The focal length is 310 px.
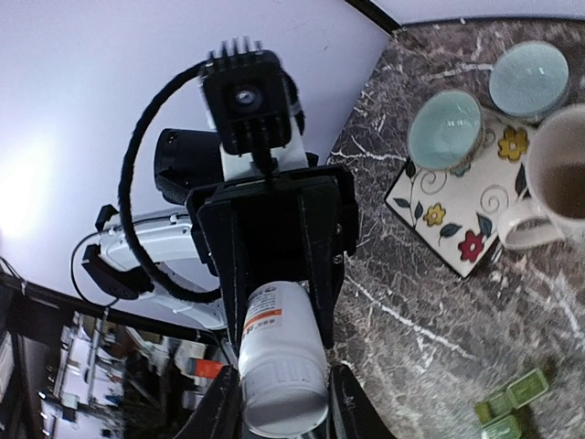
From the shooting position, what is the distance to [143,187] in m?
0.673

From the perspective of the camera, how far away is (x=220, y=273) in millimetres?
139

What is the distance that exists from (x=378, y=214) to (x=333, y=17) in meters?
0.490

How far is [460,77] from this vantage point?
42.6 centimetres

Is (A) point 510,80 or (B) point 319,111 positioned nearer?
(A) point 510,80

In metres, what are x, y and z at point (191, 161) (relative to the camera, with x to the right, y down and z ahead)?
(-0.074, -0.047, 0.241)

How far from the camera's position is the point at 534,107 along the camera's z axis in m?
0.273

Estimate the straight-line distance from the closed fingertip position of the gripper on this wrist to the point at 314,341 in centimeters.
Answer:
1.7

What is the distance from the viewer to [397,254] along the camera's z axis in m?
0.453

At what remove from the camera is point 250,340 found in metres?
0.104

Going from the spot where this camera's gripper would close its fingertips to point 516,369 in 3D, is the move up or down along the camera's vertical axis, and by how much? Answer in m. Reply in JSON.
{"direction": "down", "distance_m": 0.104}

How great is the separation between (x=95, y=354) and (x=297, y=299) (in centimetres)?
106.5

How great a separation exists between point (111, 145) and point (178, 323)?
1.744ft

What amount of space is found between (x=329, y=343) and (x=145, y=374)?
3873 millimetres

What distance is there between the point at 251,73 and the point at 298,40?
63.1 centimetres

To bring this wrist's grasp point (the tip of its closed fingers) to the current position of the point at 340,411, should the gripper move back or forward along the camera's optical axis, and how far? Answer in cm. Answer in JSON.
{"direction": "back", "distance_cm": 2.4}

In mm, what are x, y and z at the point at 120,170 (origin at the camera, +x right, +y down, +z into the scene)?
(-372, -113, 642)

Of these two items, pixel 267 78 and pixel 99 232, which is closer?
pixel 267 78

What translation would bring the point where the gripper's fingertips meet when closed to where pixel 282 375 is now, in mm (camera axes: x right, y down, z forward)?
(-1, -5, -7)

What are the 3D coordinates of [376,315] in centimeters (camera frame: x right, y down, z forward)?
(14.0, 14.5, 44.8)

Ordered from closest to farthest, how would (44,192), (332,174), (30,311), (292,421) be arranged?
(292,421) < (332,174) < (44,192) < (30,311)

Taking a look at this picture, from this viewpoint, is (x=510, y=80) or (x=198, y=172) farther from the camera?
(x=510, y=80)

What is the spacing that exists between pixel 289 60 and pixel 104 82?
0.415 m

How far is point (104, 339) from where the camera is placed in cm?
89.8

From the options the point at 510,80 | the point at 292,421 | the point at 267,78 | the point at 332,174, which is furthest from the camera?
the point at 510,80

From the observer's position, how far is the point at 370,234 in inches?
20.48

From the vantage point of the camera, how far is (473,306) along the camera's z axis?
317 mm
